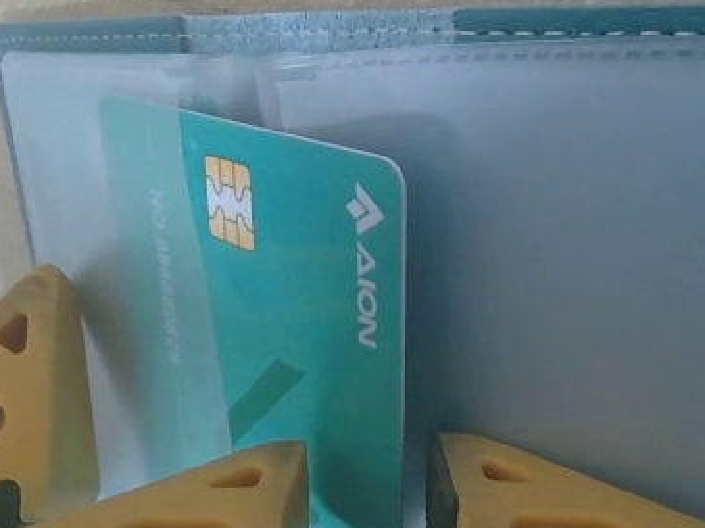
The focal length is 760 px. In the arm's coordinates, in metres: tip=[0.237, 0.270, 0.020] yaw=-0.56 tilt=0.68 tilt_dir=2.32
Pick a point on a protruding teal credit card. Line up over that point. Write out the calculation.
Protruding teal credit card: pixel (317, 319)
Spot straight below the gripper: (375, 471)
Gap right in the picture ≈ -0.006 m
Gap up in the picture ≈ 0.020 m
Picture right, in the arm's axes = (cos(yaw), sin(yaw)) = (cos(-0.56), sin(-0.56)) = (0.847, -0.531)
Picture up, in the arm's axes = (-sin(yaw), cos(yaw)) = (0.531, 0.847)
Move = gap right · picture right + gap up · picture up = -0.006 · (0.847, -0.531) + 0.020 · (0.531, 0.847) = (0.006, 0.020) m
Goal = tip + move = (0.237, 0.270) + (0.006, 0.020) = (0.243, 0.290) m
Length of the move = √(0.006² + 0.020²) = 0.021 m
Already lined up (within 0.02 m)? 0.021 ≥ 0.02, so no
